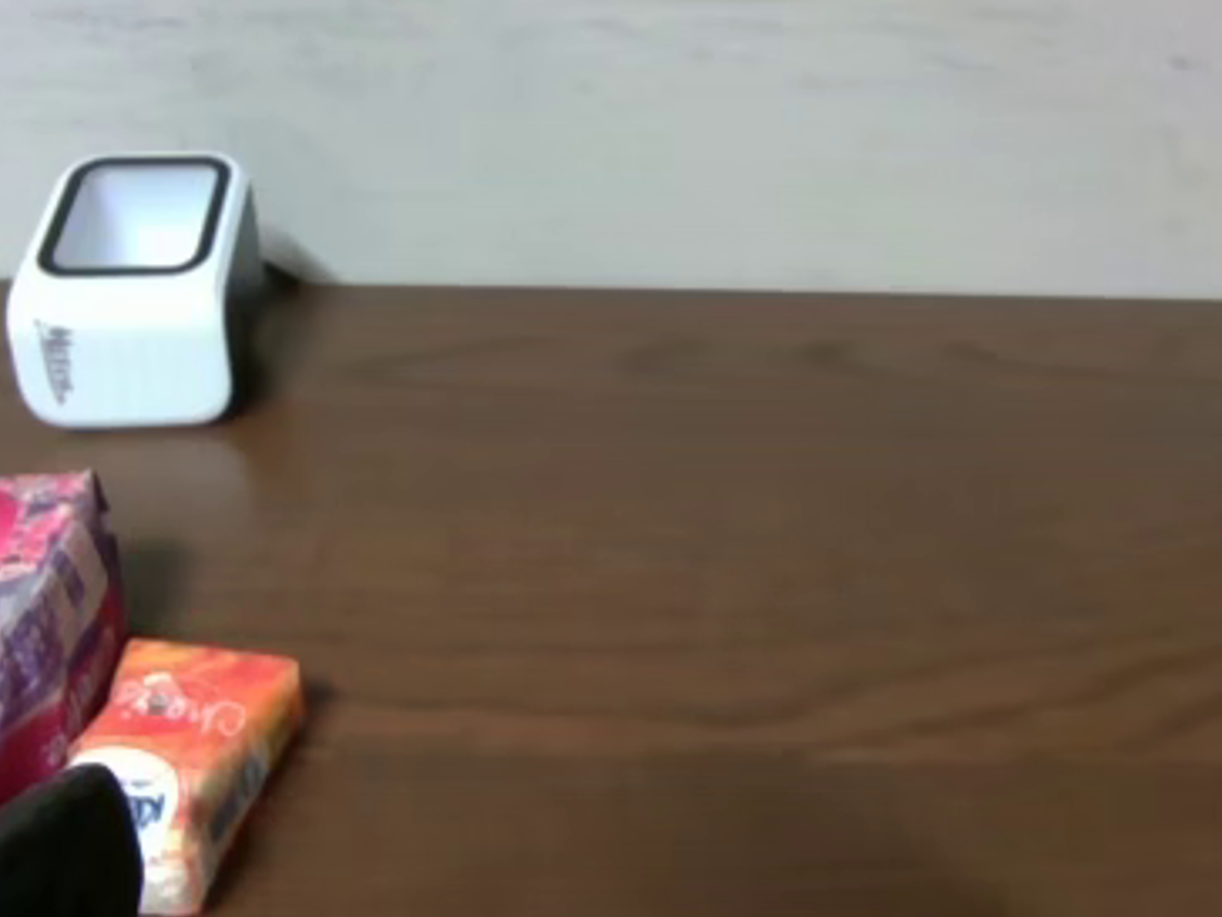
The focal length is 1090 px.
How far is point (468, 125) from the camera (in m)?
0.55
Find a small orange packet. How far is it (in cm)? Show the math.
Position in the image: (193, 727)
Endpoints: (95, 720), (249, 802)
Span in the image = √((249 − 95)² + (802 − 720)²) = 174 px
Actual span ≈ 4.3 cm
Distance = focal length × actual span / span in the image = 1090 × 4.3 / 174 = 26.9 cm
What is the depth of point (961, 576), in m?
0.39
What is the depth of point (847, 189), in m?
0.57
